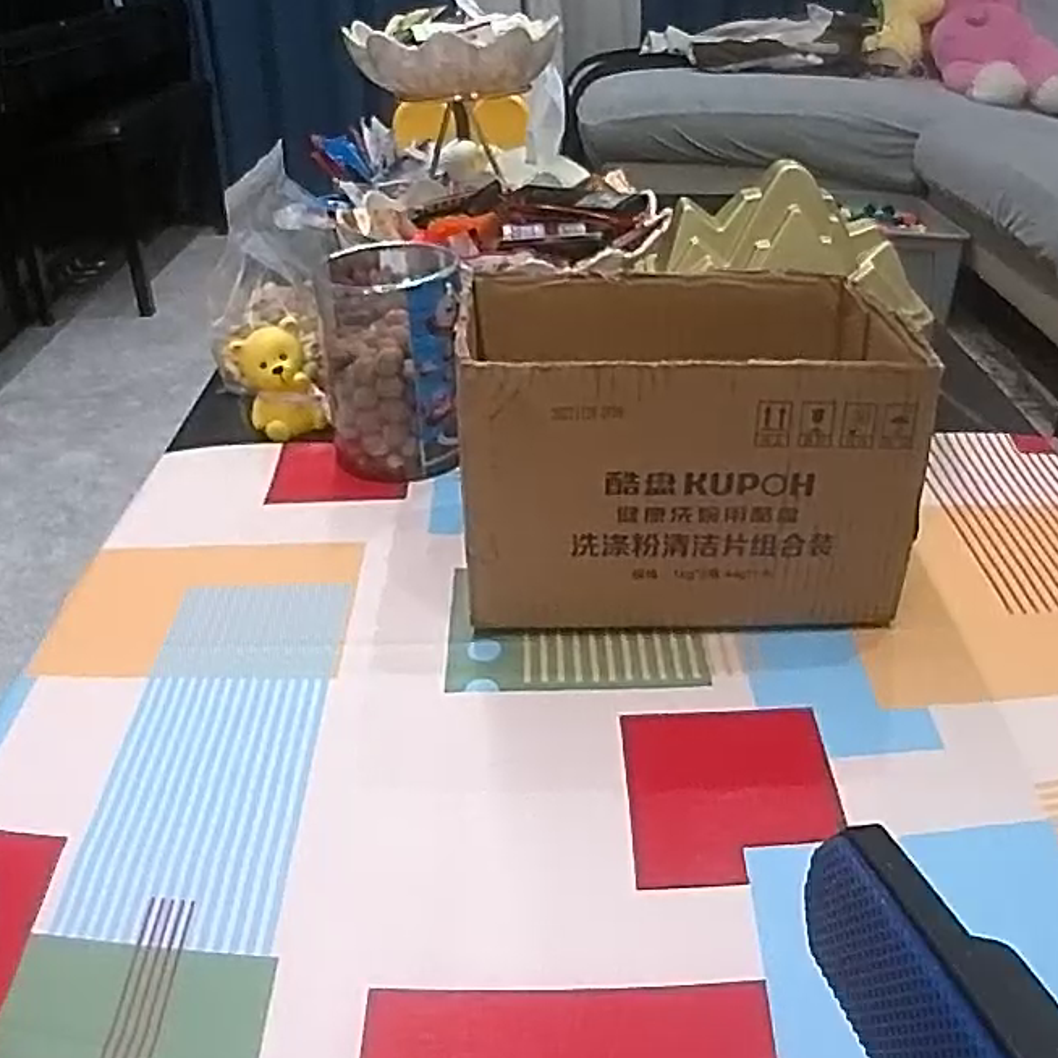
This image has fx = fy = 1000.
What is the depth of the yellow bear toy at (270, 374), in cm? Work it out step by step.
Physical size: about 8.9 cm
Edges: (255, 327), (292, 440)
Size in pixels = sqrt((292 - 255)^2 + (440 - 327)^2) = 119 px
Depth = focal length * physical size / size in pixels = 1000 * 8.9 / 119 = 74.8 cm
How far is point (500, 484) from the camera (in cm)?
47.3
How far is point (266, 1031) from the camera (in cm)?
34.2
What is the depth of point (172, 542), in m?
0.640
